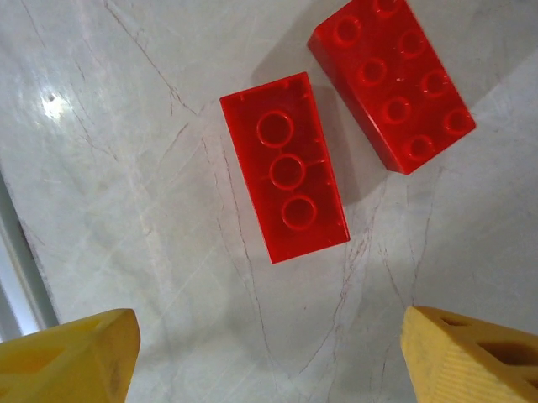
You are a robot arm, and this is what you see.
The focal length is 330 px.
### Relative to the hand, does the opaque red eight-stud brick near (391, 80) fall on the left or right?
right

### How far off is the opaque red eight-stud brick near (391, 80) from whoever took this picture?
4.5 inches

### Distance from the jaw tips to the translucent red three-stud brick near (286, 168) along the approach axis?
1.8 inches

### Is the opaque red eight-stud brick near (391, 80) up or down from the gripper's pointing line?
up

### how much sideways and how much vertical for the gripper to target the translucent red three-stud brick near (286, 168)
0.2 inches right; 1.2 inches up

